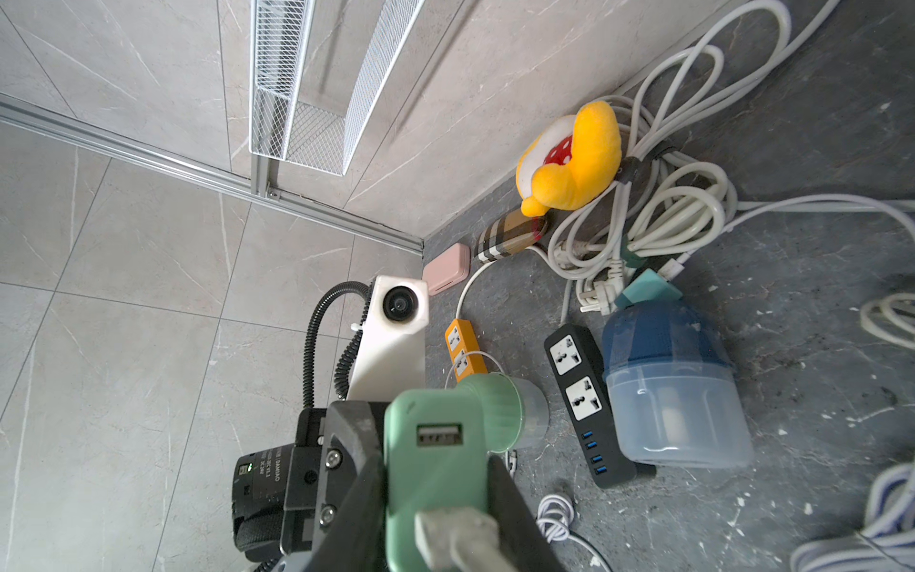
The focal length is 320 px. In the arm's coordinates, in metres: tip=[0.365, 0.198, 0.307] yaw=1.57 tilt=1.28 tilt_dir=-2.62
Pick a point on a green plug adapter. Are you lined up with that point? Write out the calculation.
Green plug adapter: at (433, 420)
Going straight down, the gripper lands at: (798, 479)
Offset right in the image ~ 0.016 m, ignoring height (the point only appears left of the landing spot because of the viewpoint)
Offset up in the image ~ 0.010 m
Image right, in the arm's axes = (cos(yaw), sin(yaw)) = (cos(1.57), sin(1.57)) = (0.001, 1.000)
Image up, in the arm's axes = (-sin(yaw), cos(yaw)) = (-1.000, 0.001)
Move = offset right * image right + offset up * image up = 0.016 * (0.001, 1.000) + 0.010 * (-1.000, 0.001) = (-0.010, 0.016) m
New position = tip + move = (0.365, 0.198) + (-0.010, 0.016) = (0.355, 0.214) m
Length of the move = sqrt((-0.010)**2 + 0.016**2) = 0.019 m
Lined up (within 0.02 m)? 0.019 < 0.02, so yes
